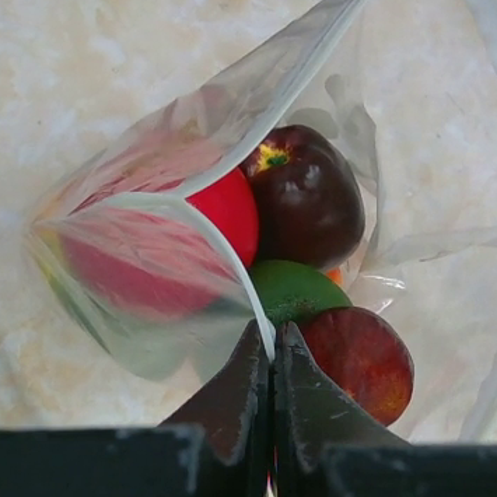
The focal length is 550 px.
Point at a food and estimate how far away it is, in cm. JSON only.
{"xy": [303, 184], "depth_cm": 23.1}
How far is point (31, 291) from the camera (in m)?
0.329
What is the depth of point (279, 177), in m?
0.232
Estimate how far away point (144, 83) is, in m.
0.376
